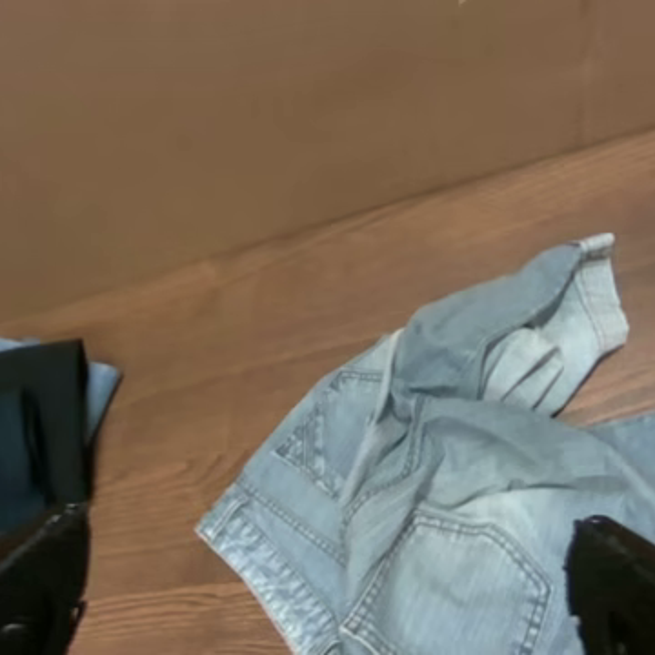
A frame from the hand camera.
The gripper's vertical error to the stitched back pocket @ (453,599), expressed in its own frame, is twenty-nine centimetres down.
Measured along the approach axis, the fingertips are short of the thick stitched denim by twenty-five centimetres.
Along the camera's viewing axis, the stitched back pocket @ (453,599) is forty-three centimetres out.
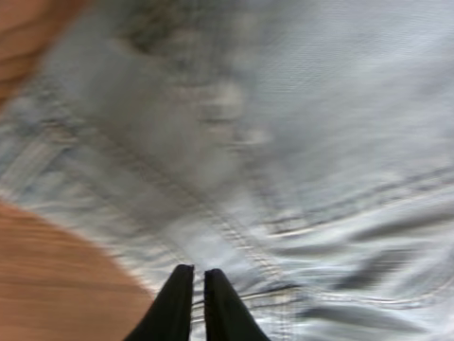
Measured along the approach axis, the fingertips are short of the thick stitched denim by nine centimetres.
